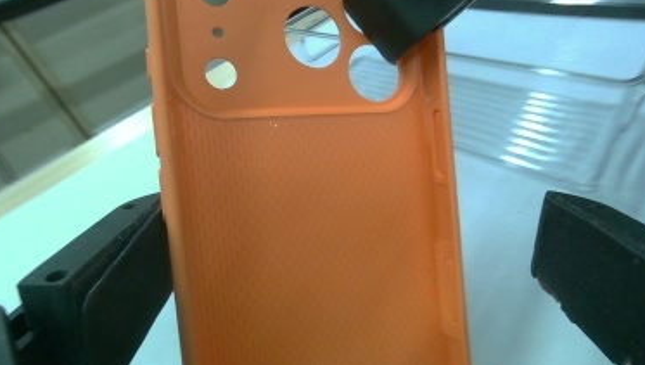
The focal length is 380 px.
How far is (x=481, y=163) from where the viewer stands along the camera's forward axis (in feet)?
0.845

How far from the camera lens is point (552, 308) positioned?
7.09 inches

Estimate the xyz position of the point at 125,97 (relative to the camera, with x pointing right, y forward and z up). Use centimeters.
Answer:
(-74.8, 140.8, 32.2)

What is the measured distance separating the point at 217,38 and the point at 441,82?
6.0cm

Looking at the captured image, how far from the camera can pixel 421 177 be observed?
0.107 metres

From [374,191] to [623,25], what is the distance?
1.262 ft

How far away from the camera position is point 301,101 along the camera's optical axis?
0.100 m

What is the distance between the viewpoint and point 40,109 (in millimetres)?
1217

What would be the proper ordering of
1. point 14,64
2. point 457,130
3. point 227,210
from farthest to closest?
point 14,64, point 457,130, point 227,210

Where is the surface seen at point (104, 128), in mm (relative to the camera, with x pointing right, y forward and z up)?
(-819, 1392, 202)

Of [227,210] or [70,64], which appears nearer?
[227,210]

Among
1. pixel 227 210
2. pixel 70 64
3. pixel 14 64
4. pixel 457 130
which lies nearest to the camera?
pixel 227 210

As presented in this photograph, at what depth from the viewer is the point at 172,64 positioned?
0.090m

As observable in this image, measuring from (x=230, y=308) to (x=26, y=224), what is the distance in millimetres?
320

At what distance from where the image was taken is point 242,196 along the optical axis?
0.314ft

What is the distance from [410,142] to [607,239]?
5.1cm

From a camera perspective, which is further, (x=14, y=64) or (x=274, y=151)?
(x=14, y=64)

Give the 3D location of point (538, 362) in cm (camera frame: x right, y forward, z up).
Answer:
(9.5, 16.5, -7.9)

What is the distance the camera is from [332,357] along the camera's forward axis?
0.102 meters

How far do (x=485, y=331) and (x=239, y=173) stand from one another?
14.8 centimetres

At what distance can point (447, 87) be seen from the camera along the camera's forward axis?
10.1 centimetres

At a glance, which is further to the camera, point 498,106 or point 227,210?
point 498,106

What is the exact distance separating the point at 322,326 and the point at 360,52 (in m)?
0.353
